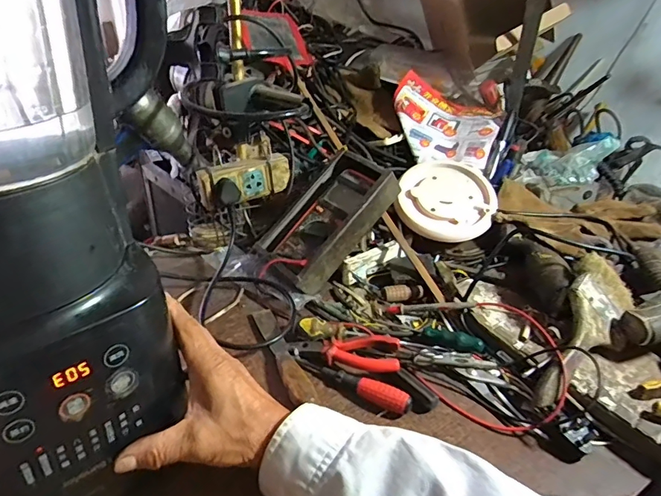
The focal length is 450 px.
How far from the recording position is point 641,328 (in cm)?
49.8

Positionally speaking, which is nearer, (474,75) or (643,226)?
(643,226)

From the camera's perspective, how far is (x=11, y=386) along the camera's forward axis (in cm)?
27.5

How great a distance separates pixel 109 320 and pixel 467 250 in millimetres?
528

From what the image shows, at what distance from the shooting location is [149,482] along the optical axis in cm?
38.3

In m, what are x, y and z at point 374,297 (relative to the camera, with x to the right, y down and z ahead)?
(0.061, 0.068, 0.629)

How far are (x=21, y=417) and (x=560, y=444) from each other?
0.46 metres

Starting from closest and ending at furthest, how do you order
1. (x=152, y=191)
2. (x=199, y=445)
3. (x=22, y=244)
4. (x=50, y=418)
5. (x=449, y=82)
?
(x=22, y=244) < (x=50, y=418) < (x=199, y=445) < (x=449, y=82) < (x=152, y=191)

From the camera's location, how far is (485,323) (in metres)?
0.57

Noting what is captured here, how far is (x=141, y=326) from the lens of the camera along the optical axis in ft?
1.09

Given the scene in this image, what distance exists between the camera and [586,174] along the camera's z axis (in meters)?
0.83

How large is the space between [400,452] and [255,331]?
0.27 meters

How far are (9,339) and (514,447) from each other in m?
0.44

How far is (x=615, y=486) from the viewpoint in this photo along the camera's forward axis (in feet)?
1.38

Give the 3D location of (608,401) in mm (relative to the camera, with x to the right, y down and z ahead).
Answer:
(285, 157, 467)

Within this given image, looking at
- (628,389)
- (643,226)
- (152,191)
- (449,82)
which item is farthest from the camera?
(152,191)

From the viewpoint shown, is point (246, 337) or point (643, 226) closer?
point (246, 337)

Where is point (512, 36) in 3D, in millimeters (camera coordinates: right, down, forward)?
(322, -373, 804)

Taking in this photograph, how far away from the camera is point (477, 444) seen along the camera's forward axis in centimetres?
44.9

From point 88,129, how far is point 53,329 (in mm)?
129

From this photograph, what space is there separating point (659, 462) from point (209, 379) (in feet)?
1.39

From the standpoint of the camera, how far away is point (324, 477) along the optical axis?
33.2 cm

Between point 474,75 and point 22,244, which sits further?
point 474,75
